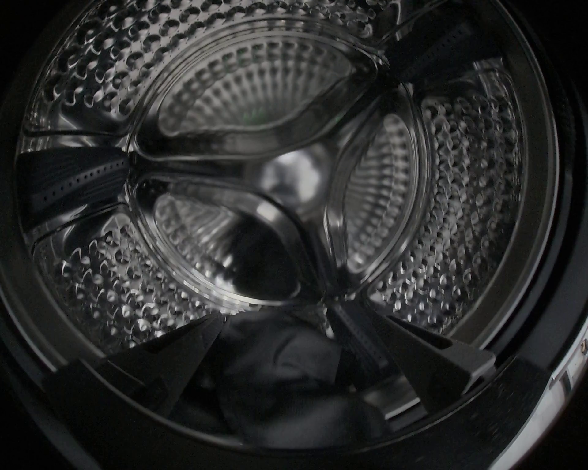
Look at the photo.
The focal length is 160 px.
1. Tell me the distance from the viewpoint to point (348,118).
0.161 m.
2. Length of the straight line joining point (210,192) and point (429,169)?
0.347 m.
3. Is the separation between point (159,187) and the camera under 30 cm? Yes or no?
Yes.
